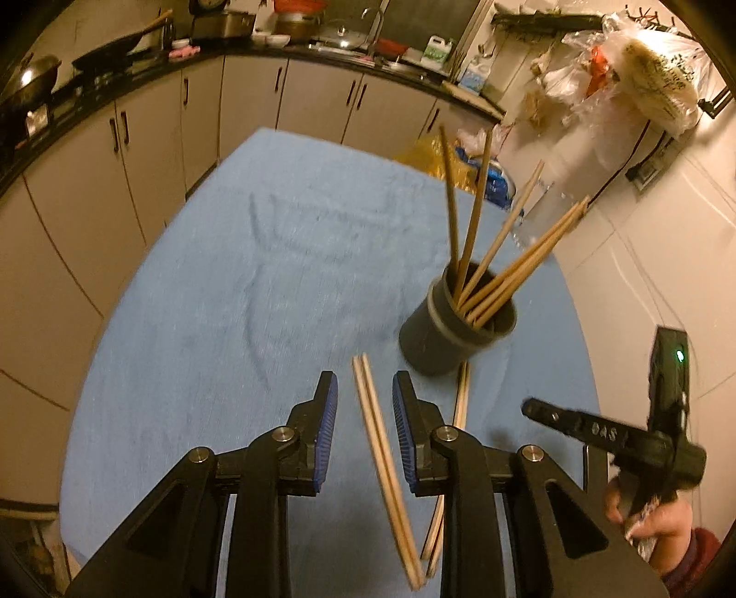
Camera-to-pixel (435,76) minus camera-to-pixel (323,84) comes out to 24.0 cm.
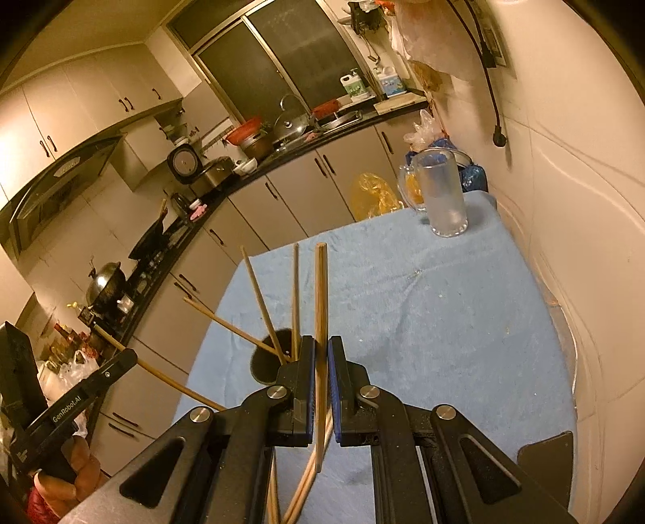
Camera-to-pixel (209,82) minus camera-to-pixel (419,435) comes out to 131.7 cm.
